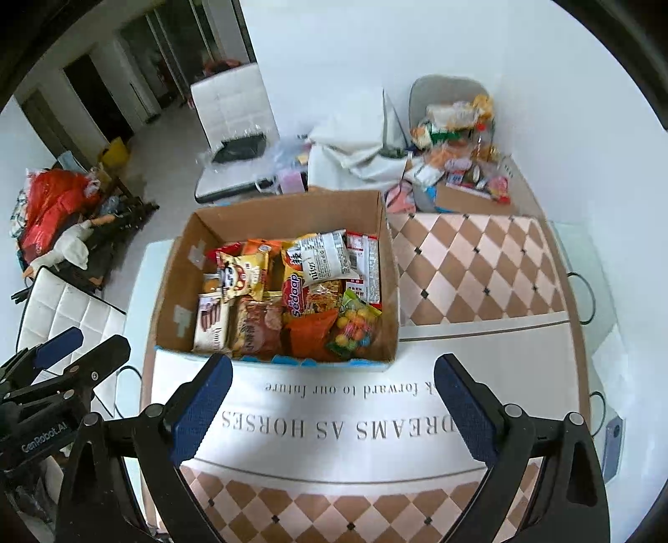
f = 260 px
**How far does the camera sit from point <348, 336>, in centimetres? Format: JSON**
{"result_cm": 33.0}

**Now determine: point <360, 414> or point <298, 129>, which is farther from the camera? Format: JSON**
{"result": "point <298, 129>"}

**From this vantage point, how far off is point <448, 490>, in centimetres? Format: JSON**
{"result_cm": 25.9}

